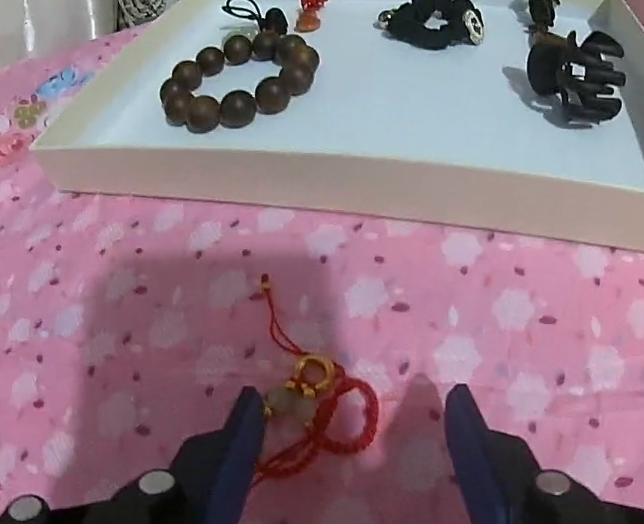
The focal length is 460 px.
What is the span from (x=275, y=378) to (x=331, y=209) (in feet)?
0.243

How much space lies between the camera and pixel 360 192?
174 millimetres

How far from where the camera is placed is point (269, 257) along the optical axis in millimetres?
179

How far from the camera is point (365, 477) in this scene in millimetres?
123

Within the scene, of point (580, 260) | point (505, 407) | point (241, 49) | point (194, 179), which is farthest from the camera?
point (241, 49)

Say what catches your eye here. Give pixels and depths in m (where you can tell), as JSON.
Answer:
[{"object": "pink flower-print cloth", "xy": [576, 350], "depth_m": 0.136}, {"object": "brown wooden bead bracelet", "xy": [238, 77]}, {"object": "shallow white cardboard tray", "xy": [372, 173], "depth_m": 0.164}, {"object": "black fabric scrunchie", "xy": [430, 22]}]

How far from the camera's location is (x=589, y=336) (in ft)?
0.454

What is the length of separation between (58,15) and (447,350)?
25.09 inches

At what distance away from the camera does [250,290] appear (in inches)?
6.75

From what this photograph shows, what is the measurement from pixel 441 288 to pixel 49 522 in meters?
0.139

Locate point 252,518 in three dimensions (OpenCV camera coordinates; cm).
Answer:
(-2.1, 7.4, 11.9)

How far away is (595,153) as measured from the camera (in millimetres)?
191

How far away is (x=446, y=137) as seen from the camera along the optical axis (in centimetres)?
20.9

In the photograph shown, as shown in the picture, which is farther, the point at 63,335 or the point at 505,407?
the point at 63,335

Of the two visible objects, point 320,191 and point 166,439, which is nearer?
point 166,439

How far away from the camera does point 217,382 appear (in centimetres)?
14.9

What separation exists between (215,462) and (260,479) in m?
0.049

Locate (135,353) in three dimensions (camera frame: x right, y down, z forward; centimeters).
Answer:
(-7.0, 3.4, 16.1)
